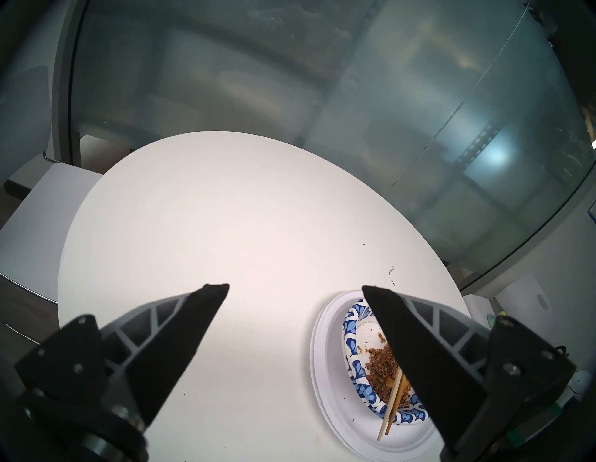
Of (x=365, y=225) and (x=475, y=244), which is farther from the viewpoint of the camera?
(x=475, y=244)

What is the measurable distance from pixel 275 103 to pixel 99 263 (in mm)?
738

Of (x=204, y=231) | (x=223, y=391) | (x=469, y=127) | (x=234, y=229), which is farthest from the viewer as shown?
(x=469, y=127)

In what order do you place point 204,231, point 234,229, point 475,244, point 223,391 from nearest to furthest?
point 223,391 → point 204,231 → point 234,229 → point 475,244

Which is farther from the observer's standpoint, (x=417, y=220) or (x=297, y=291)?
(x=417, y=220)

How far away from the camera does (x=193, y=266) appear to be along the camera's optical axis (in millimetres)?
307

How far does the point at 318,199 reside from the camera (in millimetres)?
597

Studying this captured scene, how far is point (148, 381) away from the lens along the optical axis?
0.200 ft

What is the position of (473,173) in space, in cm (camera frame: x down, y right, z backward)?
(-26.3, 83.6, -96.6)

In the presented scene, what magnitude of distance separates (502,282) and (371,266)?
1694mm

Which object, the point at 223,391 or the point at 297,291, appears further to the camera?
the point at 297,291

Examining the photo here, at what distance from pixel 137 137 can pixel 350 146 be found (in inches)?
33.77

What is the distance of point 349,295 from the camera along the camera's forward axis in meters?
0.370

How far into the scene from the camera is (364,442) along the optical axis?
218mm

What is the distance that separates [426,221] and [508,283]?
0.969m

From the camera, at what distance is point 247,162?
556 millimetres

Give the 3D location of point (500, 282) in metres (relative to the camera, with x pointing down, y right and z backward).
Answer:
(0.401, 1.535, -1.466)

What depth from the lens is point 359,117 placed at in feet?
2.669

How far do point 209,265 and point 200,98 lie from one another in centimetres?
69.3

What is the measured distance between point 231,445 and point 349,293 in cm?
26.4

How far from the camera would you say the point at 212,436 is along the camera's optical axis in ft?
0.612

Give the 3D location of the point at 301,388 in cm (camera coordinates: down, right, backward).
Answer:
(19.7, 0.7, -26.1)

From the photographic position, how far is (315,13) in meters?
0.570
